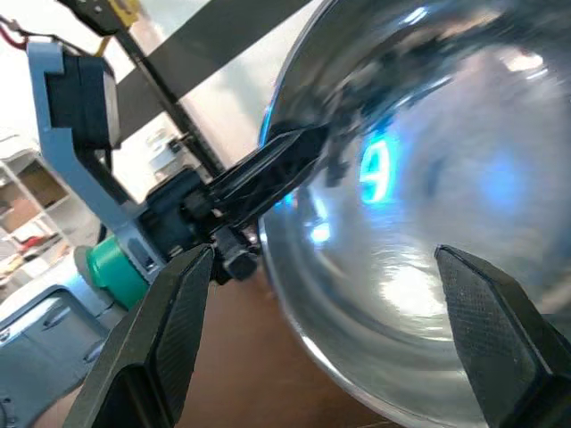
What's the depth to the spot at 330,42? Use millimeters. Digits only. 169
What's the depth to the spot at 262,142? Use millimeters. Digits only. 196
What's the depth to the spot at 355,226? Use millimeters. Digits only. 200
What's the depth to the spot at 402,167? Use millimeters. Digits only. 185
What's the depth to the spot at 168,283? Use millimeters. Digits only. 84
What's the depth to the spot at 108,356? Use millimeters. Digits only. 67
